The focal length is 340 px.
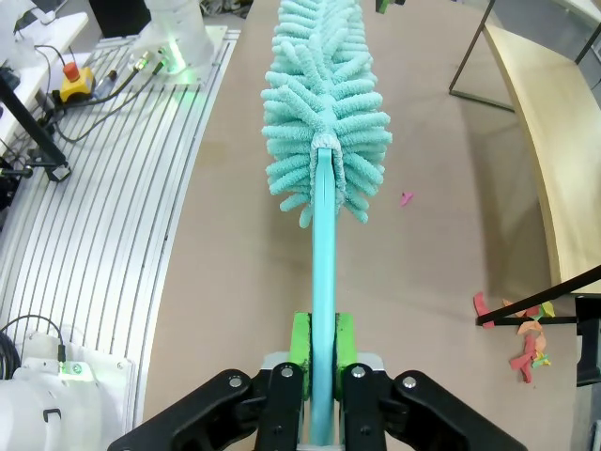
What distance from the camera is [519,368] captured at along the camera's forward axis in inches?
14.17

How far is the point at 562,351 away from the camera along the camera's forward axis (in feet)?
1.197

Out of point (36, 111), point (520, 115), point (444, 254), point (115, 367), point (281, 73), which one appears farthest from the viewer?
point (36, 111)

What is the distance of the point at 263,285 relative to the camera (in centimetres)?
39.8

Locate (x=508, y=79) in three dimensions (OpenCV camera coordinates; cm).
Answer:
(26.2, -19.3, 33.6)

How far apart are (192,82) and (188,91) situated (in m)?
0.024

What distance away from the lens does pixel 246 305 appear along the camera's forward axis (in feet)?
1.275

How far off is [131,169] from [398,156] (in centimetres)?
49.8

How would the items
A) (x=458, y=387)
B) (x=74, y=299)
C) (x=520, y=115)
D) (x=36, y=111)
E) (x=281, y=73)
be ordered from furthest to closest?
(x=36, y=111)
(x=74, y=299)
(x=458, y=387)
(x=520, y=115)
(x=281, y=73)

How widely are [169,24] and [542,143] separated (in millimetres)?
716

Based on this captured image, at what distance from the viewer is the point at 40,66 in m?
0.606

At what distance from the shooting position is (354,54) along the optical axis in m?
0.165

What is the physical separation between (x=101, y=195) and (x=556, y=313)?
815 mm

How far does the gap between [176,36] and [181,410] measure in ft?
2.485

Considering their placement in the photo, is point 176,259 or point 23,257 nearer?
point 176,259

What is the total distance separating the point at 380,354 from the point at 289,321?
0.373 feet

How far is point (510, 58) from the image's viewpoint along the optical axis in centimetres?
34.9

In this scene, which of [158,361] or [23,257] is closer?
[158,361]

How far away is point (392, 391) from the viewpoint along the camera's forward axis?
98 millimetres

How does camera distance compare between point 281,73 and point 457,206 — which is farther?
point 457,206

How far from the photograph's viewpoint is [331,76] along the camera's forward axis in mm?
160

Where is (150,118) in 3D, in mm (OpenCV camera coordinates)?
(-321, -249, 661)

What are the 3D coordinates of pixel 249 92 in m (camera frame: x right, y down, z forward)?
(-0.079, -0.227, 0.511)
